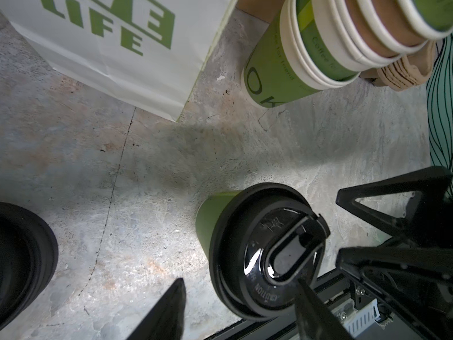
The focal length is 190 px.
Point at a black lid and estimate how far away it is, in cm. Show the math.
Pixel: (269, 240)
Endpoints: (221, 299), (306, 202)
Size in the image = √((306 - 221)² + (299 - 202)²) = 129 px
True size ≈ 7.8 cm
Distance = focal length × true size / size in the image = 190 × 7.8 / 129 = 11.5 cm
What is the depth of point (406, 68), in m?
0.283
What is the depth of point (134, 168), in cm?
20.0
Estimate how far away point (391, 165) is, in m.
0.401
